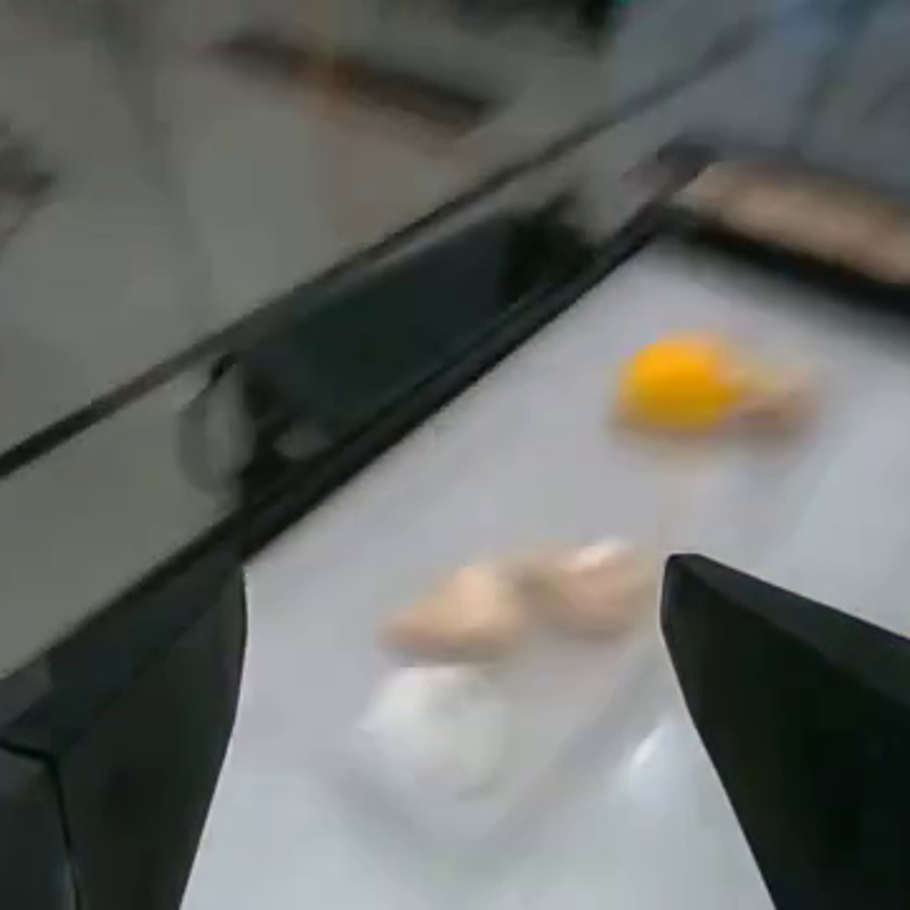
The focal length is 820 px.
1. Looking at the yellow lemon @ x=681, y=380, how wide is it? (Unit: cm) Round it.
7 cm
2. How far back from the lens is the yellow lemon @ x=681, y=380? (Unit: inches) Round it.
19 in
